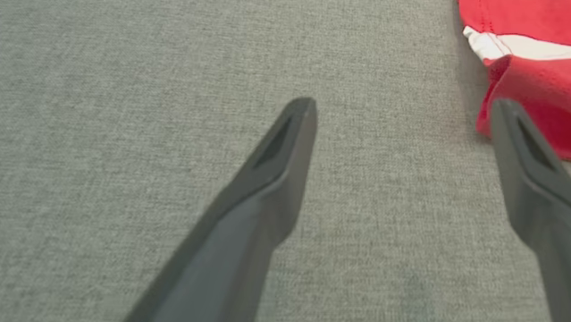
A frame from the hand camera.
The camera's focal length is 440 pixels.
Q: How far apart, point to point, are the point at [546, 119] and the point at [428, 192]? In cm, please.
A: About 6.4 centimeters.
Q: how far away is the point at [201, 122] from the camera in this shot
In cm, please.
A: About 18.6 centimeters.
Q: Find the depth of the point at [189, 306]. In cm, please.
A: About 7.0 centimeters.
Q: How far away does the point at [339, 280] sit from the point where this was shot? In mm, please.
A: About 152 millimeters.
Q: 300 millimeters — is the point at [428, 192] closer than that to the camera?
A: Yep.
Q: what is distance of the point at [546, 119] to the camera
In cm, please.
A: About 17.0 centimeters.
